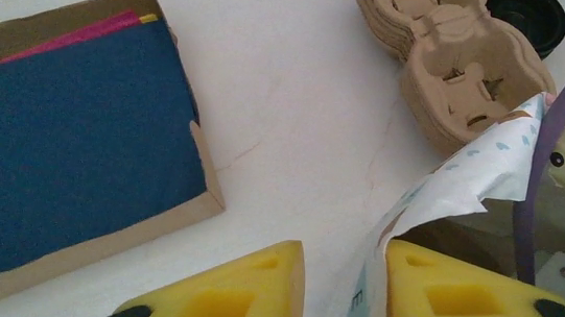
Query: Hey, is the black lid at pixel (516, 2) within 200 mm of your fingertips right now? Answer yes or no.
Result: no
